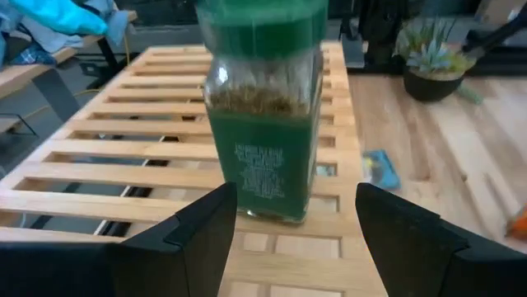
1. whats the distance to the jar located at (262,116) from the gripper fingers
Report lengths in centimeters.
approx. 3.5 centimeters
